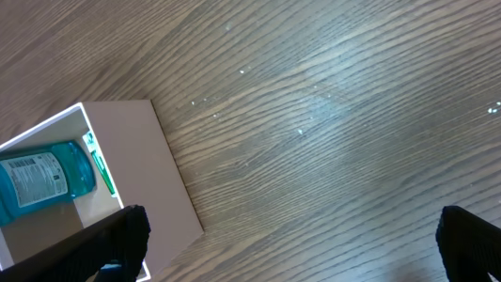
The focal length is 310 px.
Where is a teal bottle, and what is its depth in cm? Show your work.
Position in the image: (41, 175)
Opposite edges: (29, 150), (44, 207)
Size in the image = √((44 - 29)² + (207 - 150)²) = 59 px
True size ≈ 7.4 cm
Distance = focal length · true size / size in the image = 310 · 7.4 / 59 = 38.9 cm
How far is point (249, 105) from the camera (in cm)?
36.3
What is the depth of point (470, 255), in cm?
7.8
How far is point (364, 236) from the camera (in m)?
0.34
